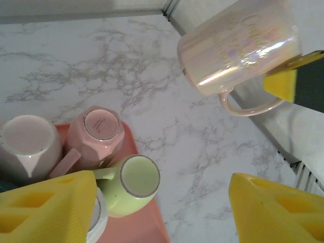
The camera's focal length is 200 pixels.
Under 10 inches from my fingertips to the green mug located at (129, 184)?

Yes

